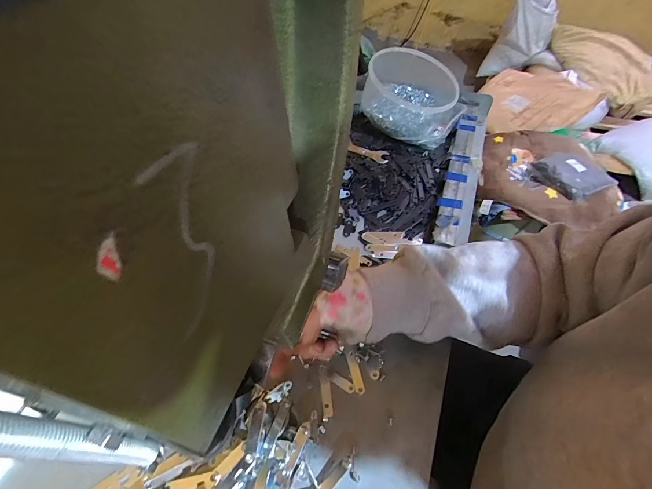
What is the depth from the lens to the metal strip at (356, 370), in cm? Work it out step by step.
Edges: (350, 351), (361, 394)
Physical size across the line of sight ~ 4.6 cm
Apparent size = sqrt((361 - 350)**2 + (394 - 351)**2) = 44 px
Focal length ~ 340 px
Distance = focal length * physical size / apparent size = 340 * 4.6 / 44 = 35.5 cm
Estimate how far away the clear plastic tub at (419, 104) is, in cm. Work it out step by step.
Edges: (368, 63), (464, 111)
Physical size across the line of sight ~ 18.4 cm
Apparent size = sqrt((464 - 368)**2 + (111 - 63)**2) = 107 px
Distance = focal length * physical size / apparent size = 340 * 18.4 / 107 = 58.5 cm
